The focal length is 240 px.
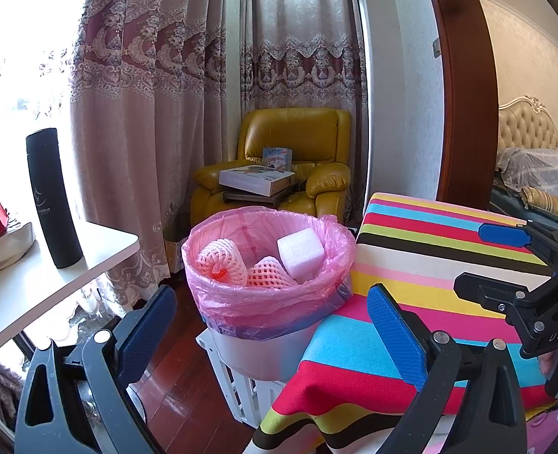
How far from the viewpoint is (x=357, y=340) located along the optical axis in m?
0.21

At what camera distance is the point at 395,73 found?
1.28 metres

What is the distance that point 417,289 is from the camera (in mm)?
268

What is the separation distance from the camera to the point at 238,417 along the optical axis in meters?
0.60

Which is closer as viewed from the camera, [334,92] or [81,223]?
[81,223]

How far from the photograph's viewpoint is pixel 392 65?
126.2 centimetres

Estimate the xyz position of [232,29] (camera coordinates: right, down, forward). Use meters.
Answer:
(-0.368, -1.629, 1.416)

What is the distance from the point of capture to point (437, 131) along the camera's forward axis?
2.735 ft

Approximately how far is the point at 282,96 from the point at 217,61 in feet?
2.25

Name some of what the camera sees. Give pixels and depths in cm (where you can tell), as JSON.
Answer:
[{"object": "black flask", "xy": [51, 198]}, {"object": "bed", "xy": [533, 169]}, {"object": "yellow armchair", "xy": [307, 136], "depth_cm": 158.3}, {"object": "white side table", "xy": [39, 276]}, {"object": "striped tabletop", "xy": [422, 260], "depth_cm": 32.6}, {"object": "white foam block", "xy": [302, 253], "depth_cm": 35.1}]

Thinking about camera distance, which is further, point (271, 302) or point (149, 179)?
point (149, 179)

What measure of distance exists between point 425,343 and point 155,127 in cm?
132.9

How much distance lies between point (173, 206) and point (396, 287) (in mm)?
1317

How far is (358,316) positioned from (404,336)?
182 millimetres

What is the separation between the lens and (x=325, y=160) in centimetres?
157.6

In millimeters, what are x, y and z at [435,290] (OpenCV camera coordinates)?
(212, 86, 261)

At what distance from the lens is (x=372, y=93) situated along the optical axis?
1.42m

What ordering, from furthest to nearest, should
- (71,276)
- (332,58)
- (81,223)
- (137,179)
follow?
1. (332,58)
2. (137,179)
3. (81,223)
4. (71,276)
